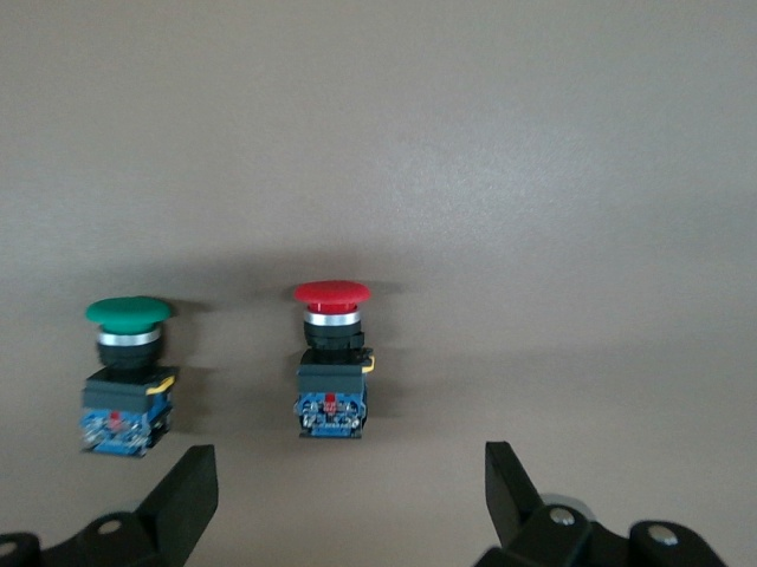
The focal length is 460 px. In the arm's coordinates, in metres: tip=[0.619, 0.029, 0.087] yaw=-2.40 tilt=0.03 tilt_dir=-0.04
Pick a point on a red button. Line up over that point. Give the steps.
Red button: pixel (332, 360)
Going straight down, the gripper lands at: (361, 390)
Gap right in the image ≈ -0.014 m
Gap up in the image ≈ 0.014 m
Image right, in the arm's axes = (cos(yaw), sin(yaw)) = (cos(-2.40), sin(-2.40)) = (-0.737, -0.675)
Image up, in the arm's axes = (-sin(yaw), cos(yaw)) = (0.675, -0.737)
Move = gap right * image right + gap up * image up = -0.014 * (-0.737, -0.675) + 0.014 * (0.675, -0.737) = (0.020, -0.001) m
Target = tip + move = (0.619, 0.029) + (0.020, -0.001) = (0.639, 0.028) m
Distance to move = sqrt(0.020^2 + (-0.001)^2) = 0.02002 m
Lined up before moving (within 0.02 m)? 0.02002 >= 0.02, so no
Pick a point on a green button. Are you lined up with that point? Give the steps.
Green button: pixel (123, 378)
Going straight down, the gripper lands at: (361, 390)
Gap right in the image ≈ -0.123 m
Gap up in the image ≈ 0.005 m
Image right, in the arm's axes = (cos(yaw), sin(yaw)) = (cos(-2.40), sin(-2.40)) = (-0.737, -0.675)
Image up, in the arm's axes = (-sin(yaw), cos(yaw)) = (0.675, -0.737)
Move = gap right * image right + gap up * image up = -0.123 * (-0.737, -0.675) + 0.005 * (0.675, -0.737) = (0.094, 0.079) m
Target = tip + move = (0.619, 0.029) + (0.094, 0.079) = (0.713, 0.108) m
Distance to move = sqrt(0.094^2 + 0.079^2) = 0.123 m
Lined up (within 0.02 m)? 0.123 >= 0.02, so no
